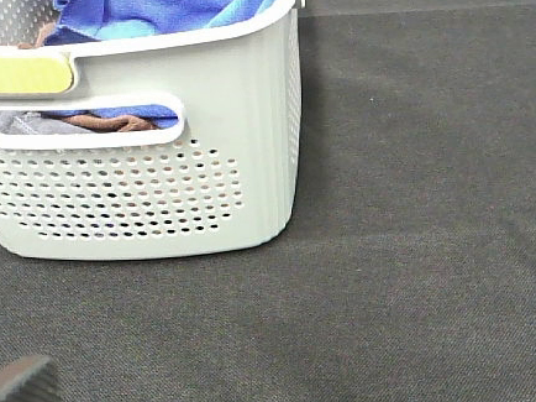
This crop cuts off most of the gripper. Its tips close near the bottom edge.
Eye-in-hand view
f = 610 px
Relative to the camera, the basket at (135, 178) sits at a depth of 39.5 centimeters.
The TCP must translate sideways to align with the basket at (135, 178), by 10.7 centimeters to the left.
